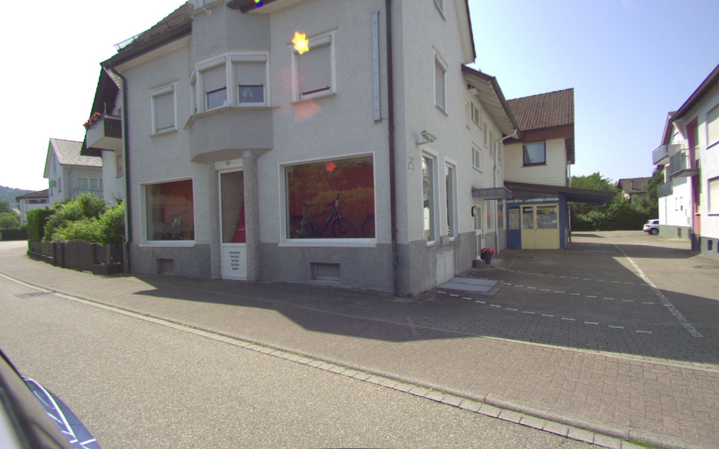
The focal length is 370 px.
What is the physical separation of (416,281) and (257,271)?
395 centimetres

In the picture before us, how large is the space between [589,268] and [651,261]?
461 centimetres

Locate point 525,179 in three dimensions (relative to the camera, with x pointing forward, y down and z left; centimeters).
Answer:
(2023, -229, -929)

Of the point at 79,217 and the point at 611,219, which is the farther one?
the point at 611,219

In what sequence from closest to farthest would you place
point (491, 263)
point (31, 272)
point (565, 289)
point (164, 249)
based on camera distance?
point (565, 289) < point (164, 249) < point (491, 263) < point (31, 272)

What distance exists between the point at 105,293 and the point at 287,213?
4856mm

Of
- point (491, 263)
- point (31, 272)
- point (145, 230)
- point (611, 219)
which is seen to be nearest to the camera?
point (145, 230)

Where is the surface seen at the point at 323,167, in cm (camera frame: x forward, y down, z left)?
(1008, -146, 81)

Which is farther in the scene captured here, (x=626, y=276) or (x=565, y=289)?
(x=626, y=276)

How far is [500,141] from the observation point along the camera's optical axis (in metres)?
17.4

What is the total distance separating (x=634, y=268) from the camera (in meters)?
13.0

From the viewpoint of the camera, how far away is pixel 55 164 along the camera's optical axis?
3766 centimetres

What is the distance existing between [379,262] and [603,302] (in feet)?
14.8

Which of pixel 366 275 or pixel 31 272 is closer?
pixel 366 275

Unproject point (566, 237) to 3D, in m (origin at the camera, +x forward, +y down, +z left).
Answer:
(19.43, 0.74, -11.04)

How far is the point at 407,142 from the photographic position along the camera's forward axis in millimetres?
7420

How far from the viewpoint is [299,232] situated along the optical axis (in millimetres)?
9399

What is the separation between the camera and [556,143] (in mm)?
19534

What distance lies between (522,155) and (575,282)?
11.7 metres

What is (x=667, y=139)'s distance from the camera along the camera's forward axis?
112 ft

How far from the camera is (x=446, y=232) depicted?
9.60m

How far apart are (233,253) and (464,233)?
6.74 metres

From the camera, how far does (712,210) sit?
15.8 meters
